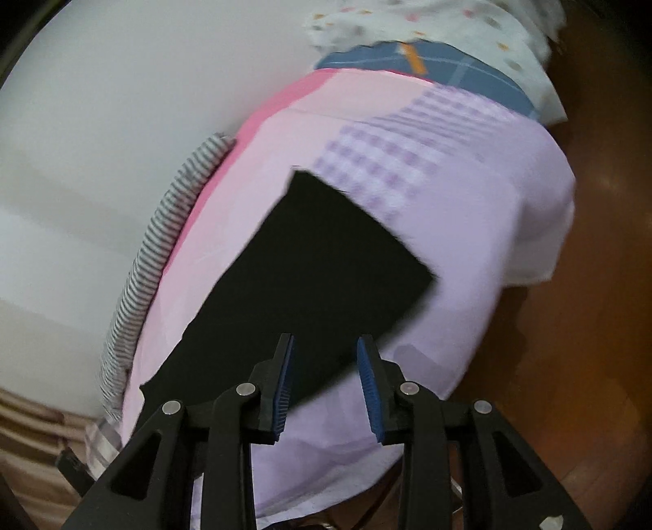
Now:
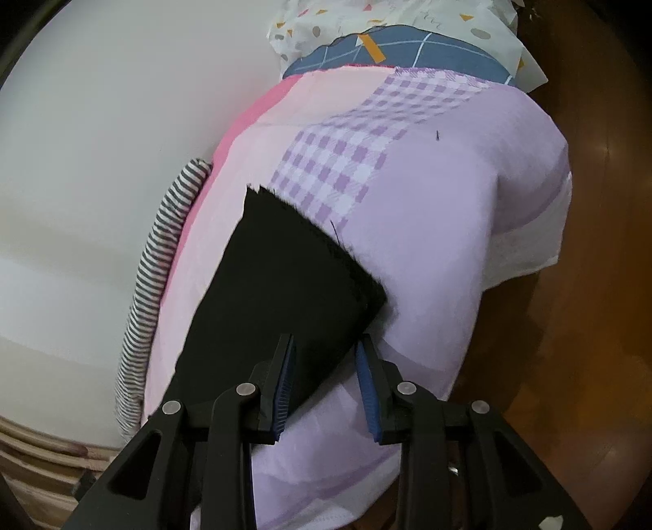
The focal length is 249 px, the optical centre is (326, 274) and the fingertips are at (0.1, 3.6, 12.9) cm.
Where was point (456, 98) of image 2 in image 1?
[489, 124]
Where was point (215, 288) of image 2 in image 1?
[242, 263]
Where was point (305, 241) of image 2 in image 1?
[356, 227]
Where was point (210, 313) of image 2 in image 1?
[232, 288]
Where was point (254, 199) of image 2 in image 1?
[302, 179]
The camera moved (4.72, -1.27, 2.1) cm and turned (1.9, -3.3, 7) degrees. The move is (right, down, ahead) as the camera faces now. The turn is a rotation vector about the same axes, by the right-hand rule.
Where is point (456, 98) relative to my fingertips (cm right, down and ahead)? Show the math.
In image 1: (489, 124)
Lens distortion: too large to triangulate
Estimated depth ≈ 17.6 cm
Right of the camera ≈ 12.9 cm
Down from the camera ≈ -17.3 cm
Offset = (right, down, depth) - fingertips = (12.9, -17.3, 17.6) - (0.1, 3.6, 12.9) = (12.8, -20.9, 4.7) cm
Between the fingers? no
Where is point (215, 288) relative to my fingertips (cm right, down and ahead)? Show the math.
In image 1: (242, 263)
Lens distortion: too large to triangulate
Estimated depth ≈ 25.6 cm
Right of the camera ≈ -12.2 cm
Down from the camera ≈ 1.6 cm
Offset = (right, down, depth) - fingertips = (-12.2, 1.6, 25.6) - (0.1, 3.6, 12.9) = (-12.3, -2.0, 12.7) cm
Between the fingers? no
